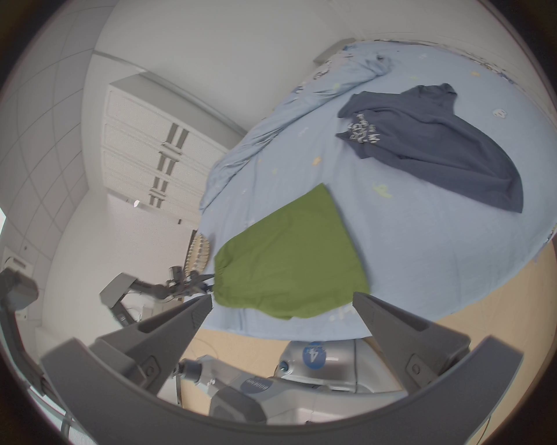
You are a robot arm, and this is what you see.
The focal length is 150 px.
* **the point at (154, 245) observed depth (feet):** 8.9
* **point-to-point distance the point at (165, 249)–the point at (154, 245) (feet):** 0.9
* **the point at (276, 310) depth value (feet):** 1.0
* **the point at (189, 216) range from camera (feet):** 7.3
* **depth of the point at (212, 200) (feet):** 4.0
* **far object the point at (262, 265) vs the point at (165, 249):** point at (165, 249)
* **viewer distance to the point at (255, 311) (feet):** 1.3
